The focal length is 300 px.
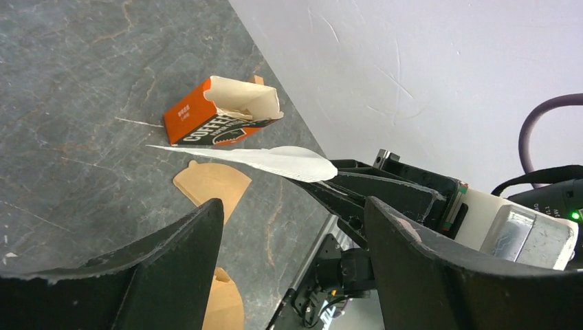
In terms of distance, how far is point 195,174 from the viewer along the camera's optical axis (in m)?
0.489

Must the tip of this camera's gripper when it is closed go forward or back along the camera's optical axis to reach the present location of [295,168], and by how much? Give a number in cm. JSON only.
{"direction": "forward", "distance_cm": 4.5}

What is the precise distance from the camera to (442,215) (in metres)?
0.175

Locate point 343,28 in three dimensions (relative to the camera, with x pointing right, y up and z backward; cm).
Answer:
(10.3, 30.0, -64.7)

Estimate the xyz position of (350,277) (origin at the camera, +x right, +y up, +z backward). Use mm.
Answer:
(99, -202, -537)

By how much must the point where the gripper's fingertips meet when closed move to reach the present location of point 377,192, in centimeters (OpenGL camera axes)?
(5.6, 0.1, -4.7)

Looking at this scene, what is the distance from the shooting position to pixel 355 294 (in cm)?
53.7

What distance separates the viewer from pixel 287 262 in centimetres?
58.3

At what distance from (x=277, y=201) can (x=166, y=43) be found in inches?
14.05

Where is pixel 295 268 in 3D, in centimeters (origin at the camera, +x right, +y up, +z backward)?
(-0.2, -20.6, -59.6)

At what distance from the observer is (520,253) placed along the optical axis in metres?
0.135

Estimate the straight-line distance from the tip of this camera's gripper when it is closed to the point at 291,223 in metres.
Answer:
0.486

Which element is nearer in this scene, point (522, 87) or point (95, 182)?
point (95, 182)

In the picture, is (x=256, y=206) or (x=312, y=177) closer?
(x=312, y=177)

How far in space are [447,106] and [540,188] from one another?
486 mm

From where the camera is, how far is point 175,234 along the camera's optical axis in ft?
0.311

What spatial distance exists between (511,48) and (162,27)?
63.4 centimetres

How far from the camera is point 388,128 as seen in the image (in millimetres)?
726

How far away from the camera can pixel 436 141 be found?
69.2 cm

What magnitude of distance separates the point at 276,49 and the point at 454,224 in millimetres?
662

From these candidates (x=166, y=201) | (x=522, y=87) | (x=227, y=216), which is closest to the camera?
(x=166, y=201)

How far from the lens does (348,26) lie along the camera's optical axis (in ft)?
2.101

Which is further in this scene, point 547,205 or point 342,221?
point 342,221

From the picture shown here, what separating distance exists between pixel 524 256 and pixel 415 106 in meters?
0.589

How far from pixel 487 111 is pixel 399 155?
0.690 ft

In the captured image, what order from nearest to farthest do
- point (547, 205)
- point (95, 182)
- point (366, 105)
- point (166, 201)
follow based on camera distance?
point (547, 205) → point (95, 182) → point (166, 201) → point (366, 105)

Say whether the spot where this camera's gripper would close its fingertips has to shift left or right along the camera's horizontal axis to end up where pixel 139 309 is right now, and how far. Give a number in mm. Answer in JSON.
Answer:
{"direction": "left", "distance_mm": 34}
